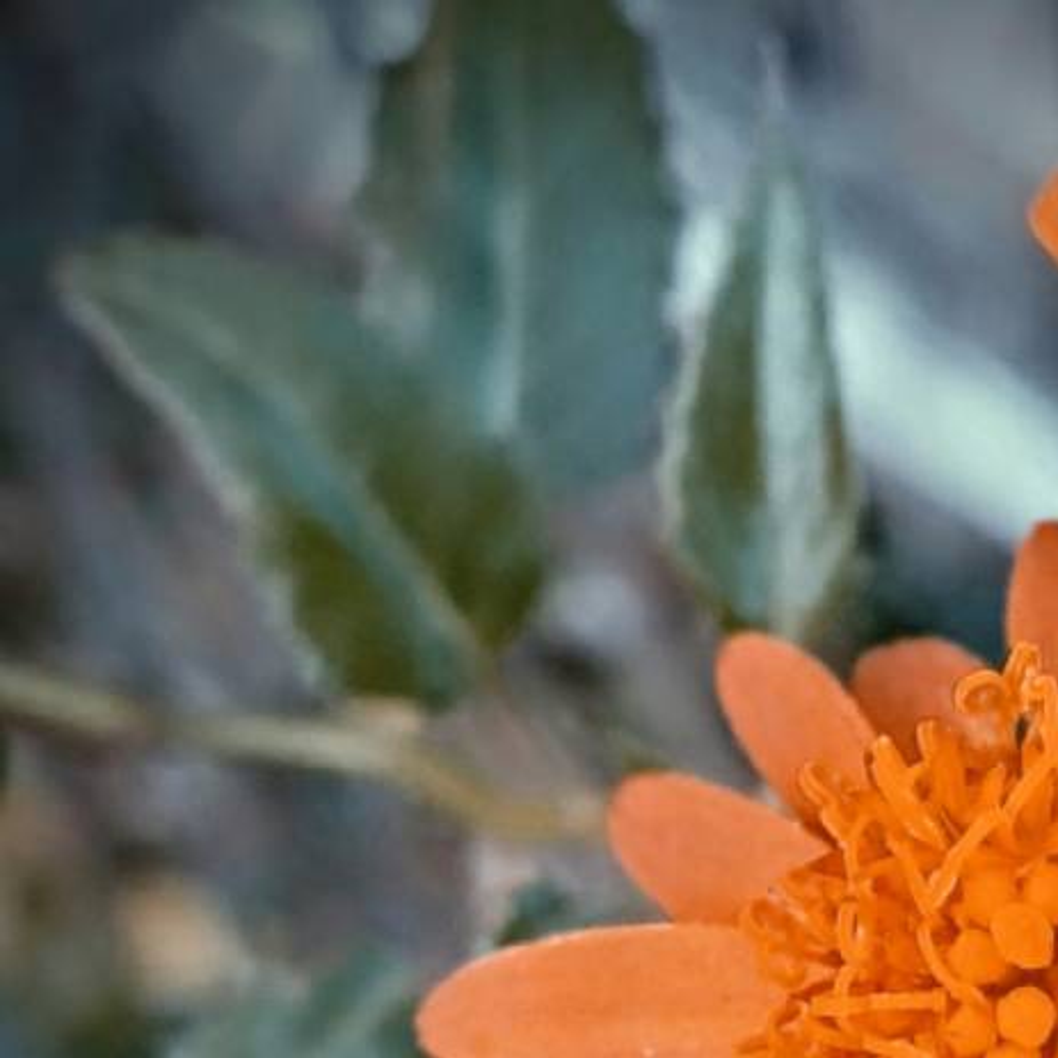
I want to know how far the surface at (892,695) is from the blurred leaf at (764,428). Reply in plain English. A straight line from the surface at (892,695) to the blurred leaf at (764,428) would be 15 millimeters long.
How far into the scene is the blurred leaf at (764,428), counting from the camera? Reply in plain English. The blurred leaf at (764,428) appears at a camera distance of 117 millimeters.
Estimate how far the surface at (903,869) lies from the surface at (775,679) in the physical scene. Reply in plain English. In the real scene, the surface at (775,679) and the surface at (903,869) are separated by 10 millimeters, point to point.
